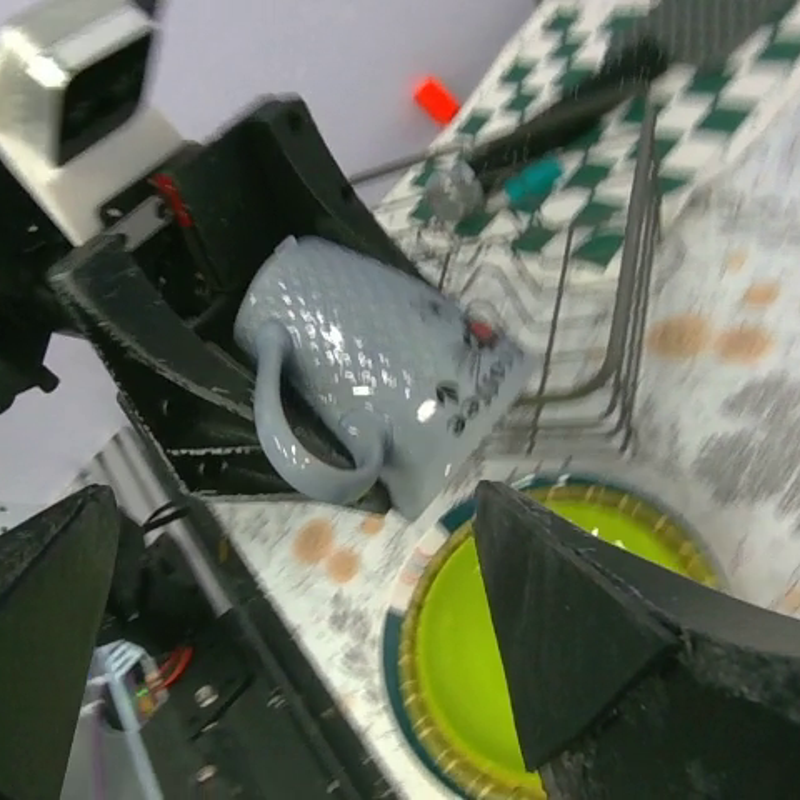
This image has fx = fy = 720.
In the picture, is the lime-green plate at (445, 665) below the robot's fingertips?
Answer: yes
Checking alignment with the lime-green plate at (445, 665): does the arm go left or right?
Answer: right
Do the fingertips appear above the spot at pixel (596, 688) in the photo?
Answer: yes
